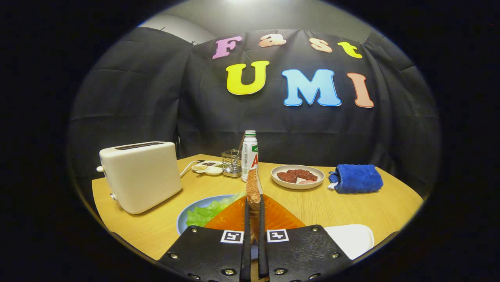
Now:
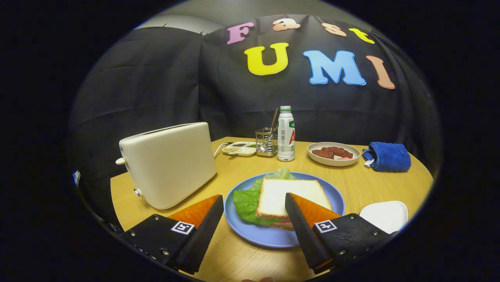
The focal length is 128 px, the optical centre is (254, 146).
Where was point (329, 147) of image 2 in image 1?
[295, 170]
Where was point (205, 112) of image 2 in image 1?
[181, 128]
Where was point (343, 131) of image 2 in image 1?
[313, 153]
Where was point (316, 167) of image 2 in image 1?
[276, 189]
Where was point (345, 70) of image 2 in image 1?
[322, 91]
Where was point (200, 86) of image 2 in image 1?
[180, 100]
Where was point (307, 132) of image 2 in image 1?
[278, 153]
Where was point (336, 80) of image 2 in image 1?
[310, 101]
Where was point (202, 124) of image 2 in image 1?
[170, 144]
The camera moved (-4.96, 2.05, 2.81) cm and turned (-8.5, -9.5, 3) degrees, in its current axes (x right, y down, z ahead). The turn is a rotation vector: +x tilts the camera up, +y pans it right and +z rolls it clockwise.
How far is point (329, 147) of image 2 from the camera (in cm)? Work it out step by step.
In image 1: (295, 170)
Lens distortion: too large to triangulate
Depth by eye ~ 47.8 cm
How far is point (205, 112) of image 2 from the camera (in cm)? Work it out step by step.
In image 1: (181, 128)
Lens distortion: too large to triangulate
Depth by eye ~ 100.8 cm
